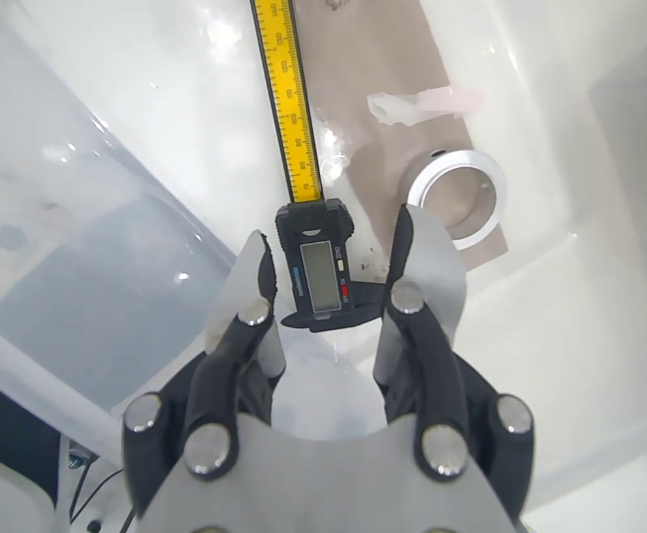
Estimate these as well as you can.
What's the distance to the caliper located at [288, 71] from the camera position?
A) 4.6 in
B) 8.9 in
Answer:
A
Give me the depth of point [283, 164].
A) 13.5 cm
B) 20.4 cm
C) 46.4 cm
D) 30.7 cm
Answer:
A
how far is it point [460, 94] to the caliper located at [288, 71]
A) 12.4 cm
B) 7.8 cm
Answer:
B
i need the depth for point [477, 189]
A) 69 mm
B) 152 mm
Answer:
B
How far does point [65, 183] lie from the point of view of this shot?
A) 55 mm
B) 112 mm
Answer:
B
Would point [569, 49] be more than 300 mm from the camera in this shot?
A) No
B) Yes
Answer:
A
